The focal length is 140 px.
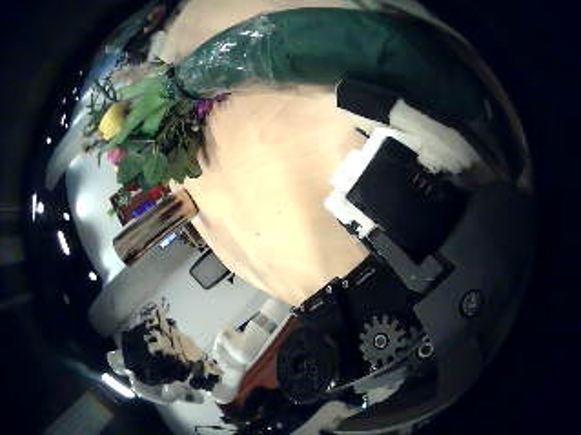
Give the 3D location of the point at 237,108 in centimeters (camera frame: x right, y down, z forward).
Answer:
(-4.8, -10.2, 10.1)

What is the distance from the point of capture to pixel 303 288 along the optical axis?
25.2cm

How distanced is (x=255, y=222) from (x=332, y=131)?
0.161 metres

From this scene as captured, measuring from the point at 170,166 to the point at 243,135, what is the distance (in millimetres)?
96

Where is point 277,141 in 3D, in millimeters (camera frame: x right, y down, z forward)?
(-10, -62, 103)

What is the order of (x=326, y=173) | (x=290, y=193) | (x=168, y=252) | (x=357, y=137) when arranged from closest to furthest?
(x=357, y=137) → (x=326, y=173) → (x=290, y=193) → (x=168, y=252)

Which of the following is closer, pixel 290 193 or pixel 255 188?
pixel 290 193

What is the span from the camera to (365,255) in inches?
4.72

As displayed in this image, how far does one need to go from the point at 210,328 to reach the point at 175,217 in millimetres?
2194

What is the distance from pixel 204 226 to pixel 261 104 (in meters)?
0.491

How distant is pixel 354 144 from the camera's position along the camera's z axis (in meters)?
0.075

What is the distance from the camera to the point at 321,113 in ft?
0.241

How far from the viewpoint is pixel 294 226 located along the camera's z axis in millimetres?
155

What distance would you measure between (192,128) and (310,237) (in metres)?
0.200

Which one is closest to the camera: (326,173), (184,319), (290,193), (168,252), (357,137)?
(357,137)

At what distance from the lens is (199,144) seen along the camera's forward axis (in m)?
0.169

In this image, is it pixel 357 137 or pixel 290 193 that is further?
pixel 290 193

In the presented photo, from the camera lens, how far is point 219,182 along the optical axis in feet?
0.650

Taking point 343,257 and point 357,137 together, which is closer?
point 357,137

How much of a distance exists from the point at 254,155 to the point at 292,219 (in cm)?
7.8

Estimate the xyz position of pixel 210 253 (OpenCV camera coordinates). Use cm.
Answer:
(-118.1, 54.8, 182.3)

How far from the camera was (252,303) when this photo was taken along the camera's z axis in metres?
1.929

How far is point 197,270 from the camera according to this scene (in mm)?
1676
